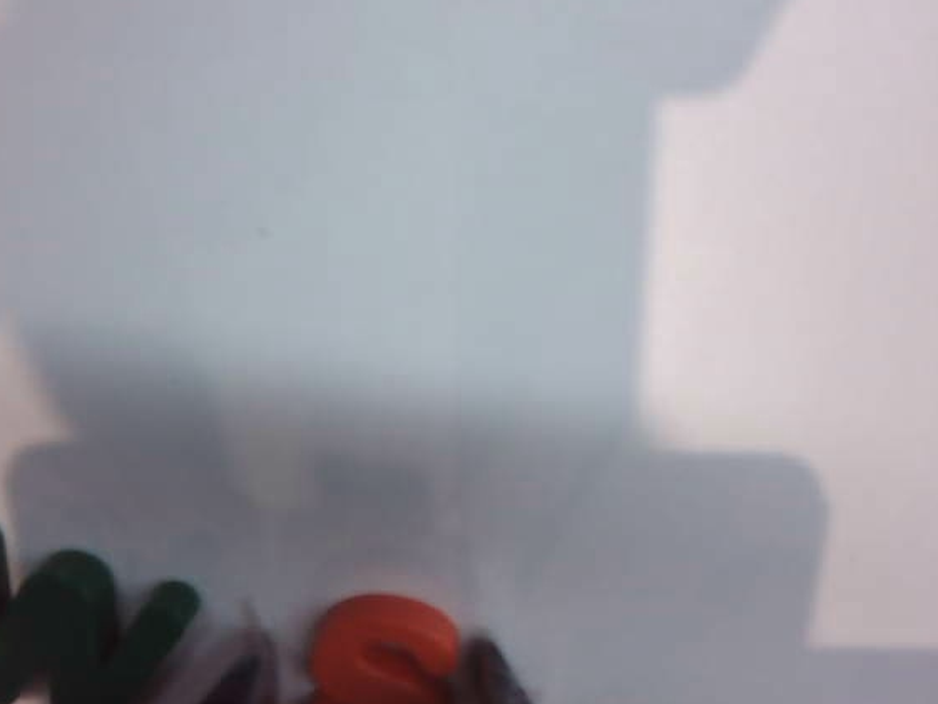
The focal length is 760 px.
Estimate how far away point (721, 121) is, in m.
0.080
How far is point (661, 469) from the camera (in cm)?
9.1
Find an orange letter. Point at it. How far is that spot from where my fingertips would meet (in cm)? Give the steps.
Where the fingertips would meet: at (373, 654), depth ≈ 9.6 cm
Orange letter: at (385, 649), depth ≈ 9.6 cm
Forward = object depth - fingertip depth = 9.6 - 9.6 = 0.0 cm
Right of the fingertips ≈ 0.1 cm
Down from the fingertips ≈ 0.0 cm
Straight-line distance = sqrt(forward^2 + right^2 + down^2) = sqrt(0.0^2 + 0.1^2 + 0.0^2) = 0.1 cm
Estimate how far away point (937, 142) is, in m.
0.080
